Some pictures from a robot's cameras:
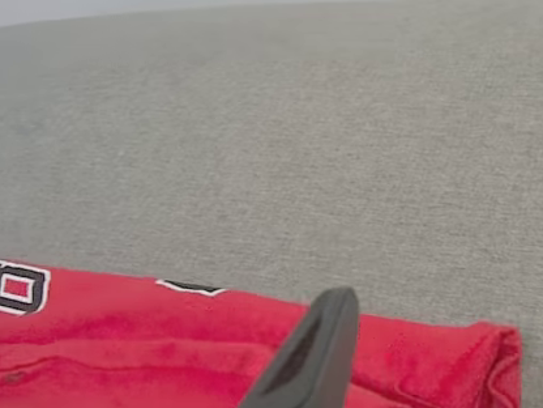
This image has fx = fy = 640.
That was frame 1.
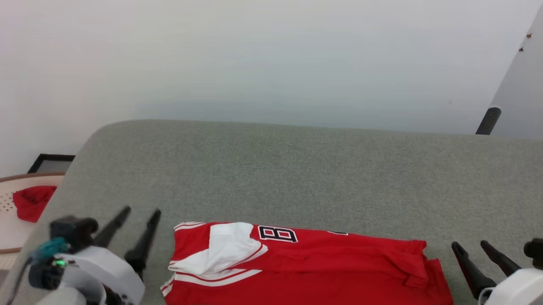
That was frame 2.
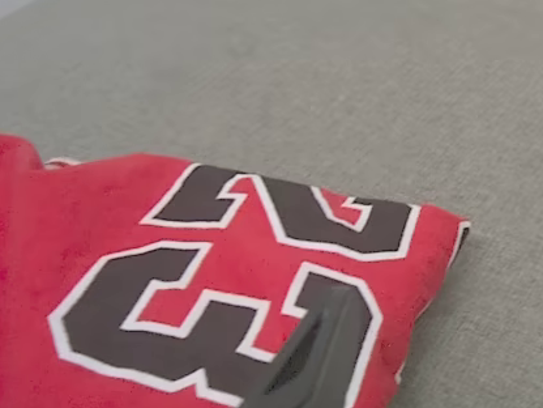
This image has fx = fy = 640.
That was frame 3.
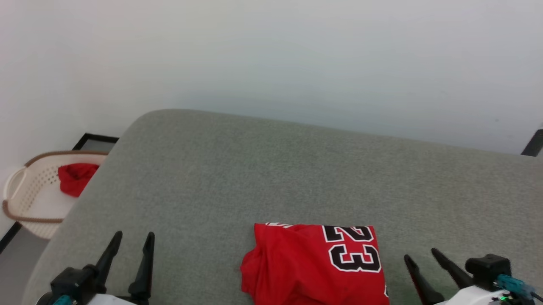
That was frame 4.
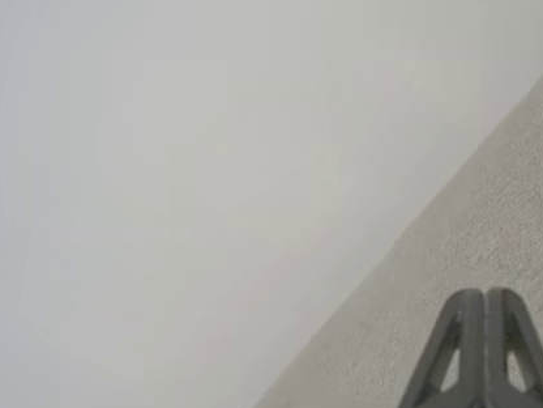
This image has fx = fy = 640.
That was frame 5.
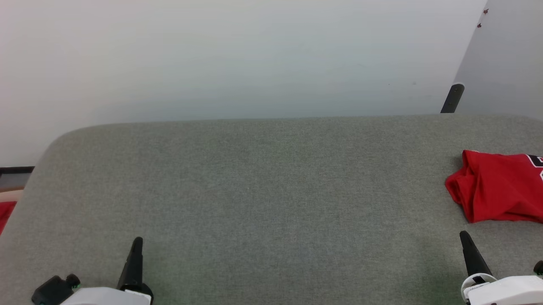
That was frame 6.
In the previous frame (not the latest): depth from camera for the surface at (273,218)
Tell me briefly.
Maybe 65.9 centimeters.
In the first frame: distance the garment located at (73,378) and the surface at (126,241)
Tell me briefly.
Around 8.7 centimeters, point to point.
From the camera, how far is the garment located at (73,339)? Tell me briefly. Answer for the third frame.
Close to 18.9 centimeters.
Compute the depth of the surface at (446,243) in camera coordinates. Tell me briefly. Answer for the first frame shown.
Around 26.8 centimeters.
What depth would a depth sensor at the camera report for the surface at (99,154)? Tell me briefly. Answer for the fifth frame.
Estimated at 64.3 centimeters.
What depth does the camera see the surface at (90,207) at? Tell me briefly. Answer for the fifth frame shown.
Its depth is about 66.4 centimeters.
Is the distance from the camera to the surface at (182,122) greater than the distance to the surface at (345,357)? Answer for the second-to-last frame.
Yes.
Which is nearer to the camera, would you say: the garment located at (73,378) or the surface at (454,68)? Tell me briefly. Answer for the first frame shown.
Looks like the garment located at (73,378).
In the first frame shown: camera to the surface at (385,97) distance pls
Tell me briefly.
It's roughly 35.4 centimeters from the lens.
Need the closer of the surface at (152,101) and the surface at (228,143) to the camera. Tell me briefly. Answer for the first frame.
It's the surface at (228,143).
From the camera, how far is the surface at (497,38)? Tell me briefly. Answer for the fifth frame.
I'd say 57.3 centimeters.
